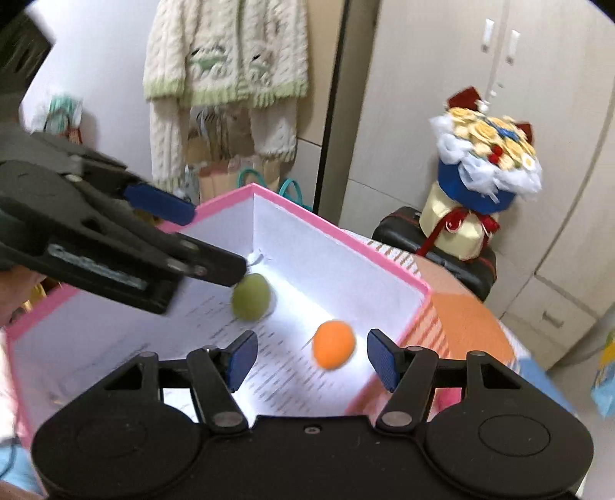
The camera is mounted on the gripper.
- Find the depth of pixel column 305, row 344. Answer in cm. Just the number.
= 28.4
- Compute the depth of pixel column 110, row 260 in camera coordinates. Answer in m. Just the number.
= 0.079
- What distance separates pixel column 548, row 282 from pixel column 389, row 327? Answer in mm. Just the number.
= 803
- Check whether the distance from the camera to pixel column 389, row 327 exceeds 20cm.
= Yes
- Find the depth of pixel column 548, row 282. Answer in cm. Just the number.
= 68.2
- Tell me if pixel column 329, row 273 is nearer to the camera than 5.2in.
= No
